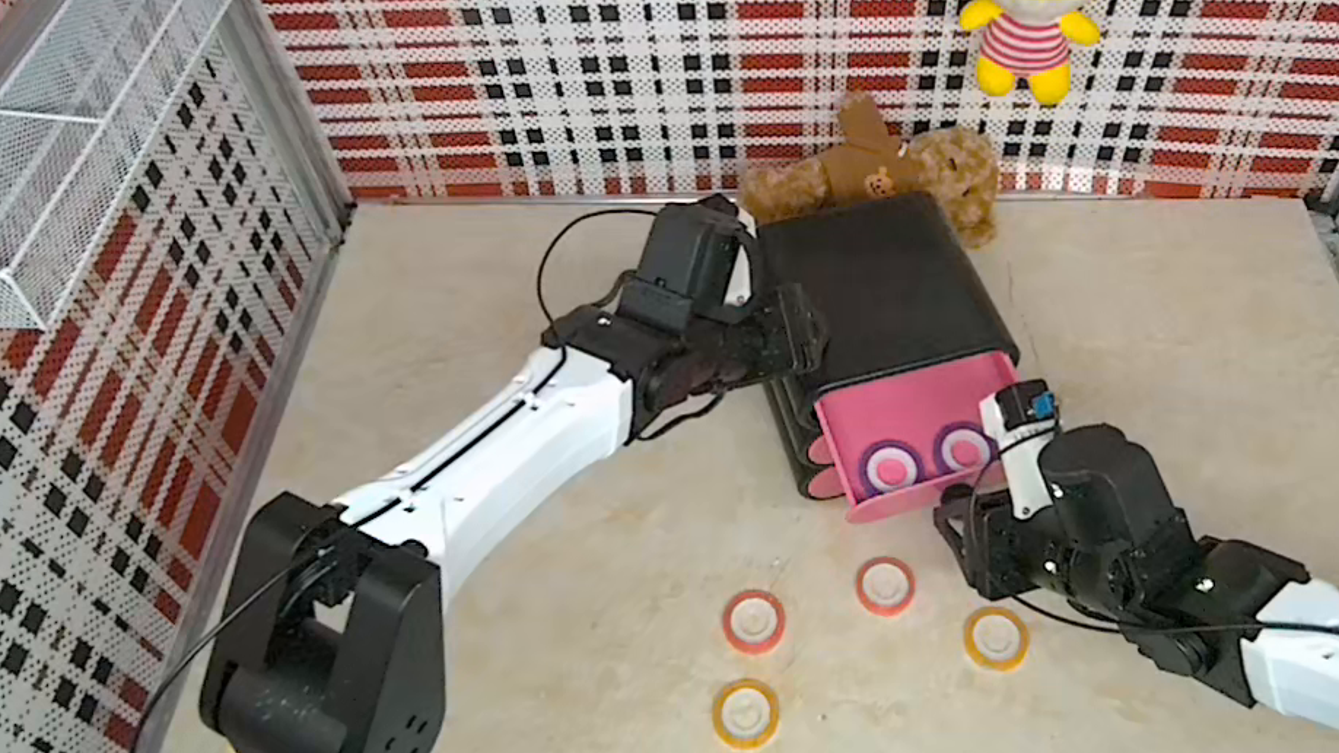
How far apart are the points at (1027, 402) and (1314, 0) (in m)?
0.63
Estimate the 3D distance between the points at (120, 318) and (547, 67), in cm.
47.7
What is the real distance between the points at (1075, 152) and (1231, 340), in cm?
29.1
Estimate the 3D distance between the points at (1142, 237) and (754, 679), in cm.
67.8
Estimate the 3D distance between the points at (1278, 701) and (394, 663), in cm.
45.0
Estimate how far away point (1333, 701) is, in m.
0.54
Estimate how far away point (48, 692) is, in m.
0.81
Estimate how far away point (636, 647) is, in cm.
91.0
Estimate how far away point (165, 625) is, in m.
0.95
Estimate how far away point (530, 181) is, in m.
1.28
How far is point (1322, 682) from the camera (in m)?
0.55
